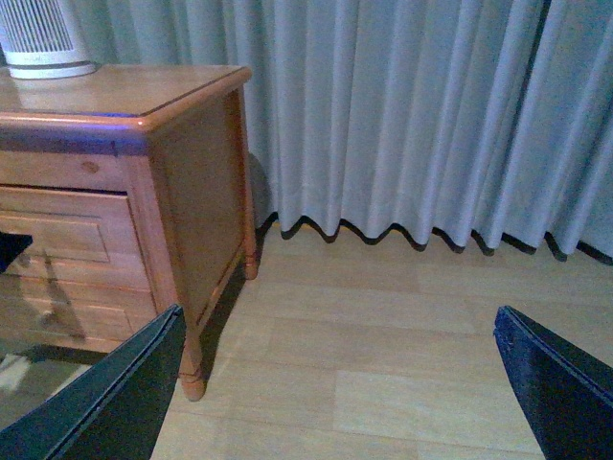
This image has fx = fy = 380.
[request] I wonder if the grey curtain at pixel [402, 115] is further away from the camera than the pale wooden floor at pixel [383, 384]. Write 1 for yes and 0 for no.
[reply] 1
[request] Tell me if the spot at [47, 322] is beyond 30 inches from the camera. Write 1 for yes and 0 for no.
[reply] 0
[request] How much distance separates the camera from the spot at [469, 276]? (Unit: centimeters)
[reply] 100.0 centimeters.
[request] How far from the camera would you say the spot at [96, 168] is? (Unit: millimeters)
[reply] Around 438 millimeters.
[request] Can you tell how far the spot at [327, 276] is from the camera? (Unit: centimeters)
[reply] Somewhere near 99.2 centimeters.
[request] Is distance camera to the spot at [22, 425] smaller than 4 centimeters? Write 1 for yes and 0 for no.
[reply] 0
